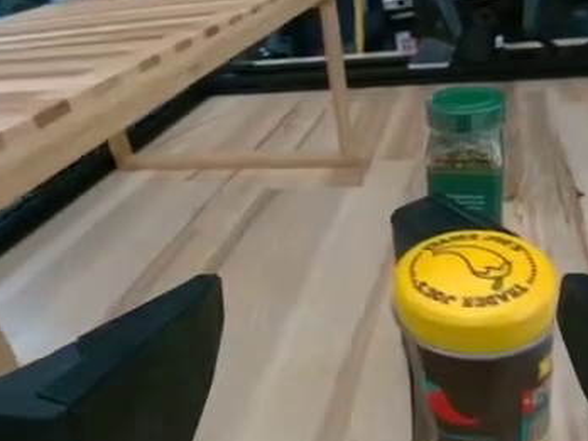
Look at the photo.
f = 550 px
The camera sees the surface at [490, 164] at a depth of 0.293 metres.
The surface at [480, 83] sits 0.647 metres from the camera.
The camera is separated from the surface at [506, 125] by 0.522 metres.
As far as I can tell, the surface at [325, 438] is 0.254 metres from the camera.
Along the camera's viewing axis, the surface at [534, 381] is 0.156 metres out.
The nearer to the camera, of the surface at [477, 326] and the surface at [262, 124], is the surface at [477, 326].
